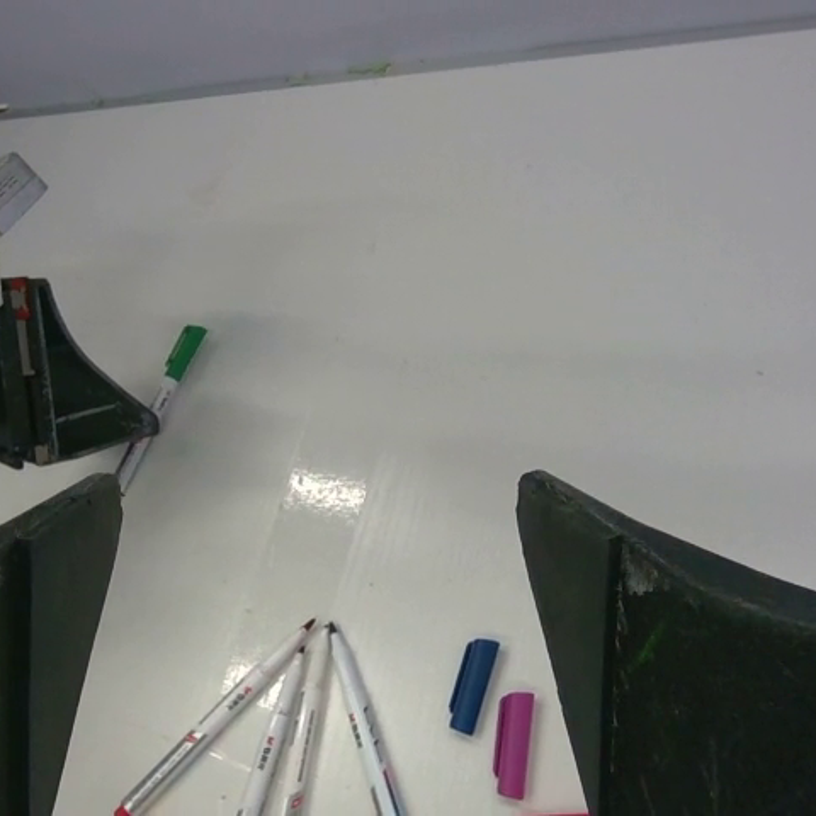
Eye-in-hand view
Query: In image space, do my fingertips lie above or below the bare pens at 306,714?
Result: above
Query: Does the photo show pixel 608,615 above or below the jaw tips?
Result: below
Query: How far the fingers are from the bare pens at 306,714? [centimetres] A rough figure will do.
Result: 20
